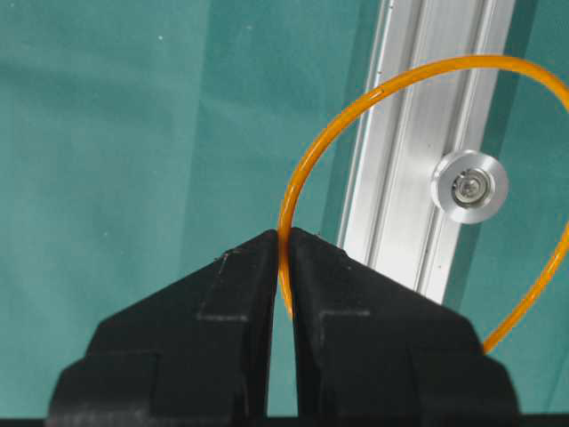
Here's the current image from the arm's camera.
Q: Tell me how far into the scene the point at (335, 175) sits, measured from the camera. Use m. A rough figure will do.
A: 0.32 meters.
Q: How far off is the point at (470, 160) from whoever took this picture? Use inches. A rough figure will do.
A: 10 inches.
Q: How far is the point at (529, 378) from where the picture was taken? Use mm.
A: 369 millimeters.
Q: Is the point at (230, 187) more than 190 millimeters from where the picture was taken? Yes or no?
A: Yes.
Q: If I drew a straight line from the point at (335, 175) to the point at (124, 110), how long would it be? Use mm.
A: 120 millimeters.
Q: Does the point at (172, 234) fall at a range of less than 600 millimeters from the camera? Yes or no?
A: Yes.
